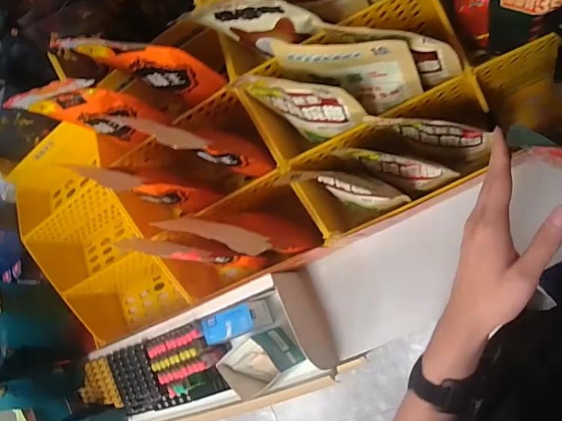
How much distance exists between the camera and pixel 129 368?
2.406 ft

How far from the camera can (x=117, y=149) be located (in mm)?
622

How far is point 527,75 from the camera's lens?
54.5 centimetres

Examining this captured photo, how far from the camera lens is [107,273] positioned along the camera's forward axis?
754mm

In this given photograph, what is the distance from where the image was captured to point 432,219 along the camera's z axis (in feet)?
2.06

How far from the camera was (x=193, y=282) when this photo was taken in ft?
2.52

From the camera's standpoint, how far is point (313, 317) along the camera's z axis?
2.308 feet

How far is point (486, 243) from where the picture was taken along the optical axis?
314mm

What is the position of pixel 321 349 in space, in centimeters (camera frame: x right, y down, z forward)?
(5.6, 21.6, 68.7)

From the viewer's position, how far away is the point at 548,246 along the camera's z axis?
28.0 cm

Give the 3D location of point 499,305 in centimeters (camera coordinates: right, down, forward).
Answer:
(15.6, 7.3, 30.3)

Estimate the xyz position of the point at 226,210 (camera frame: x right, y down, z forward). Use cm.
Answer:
(-7.5, 0.1, 62.3)
